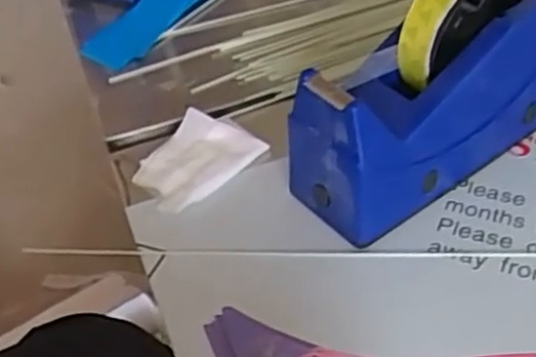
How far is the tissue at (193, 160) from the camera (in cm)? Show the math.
Endpoints: (235, 124), (159, 208)
Physical size ≈ 7.7 cm
Size in the image = sqrt((235 - 159)^2 + (208 - 124)^2) = 113 px
Focal length ≈ 730 px
Distance = focal length * physical size / size in the image = 730 * 7.7 / 113 = 49.7 cm
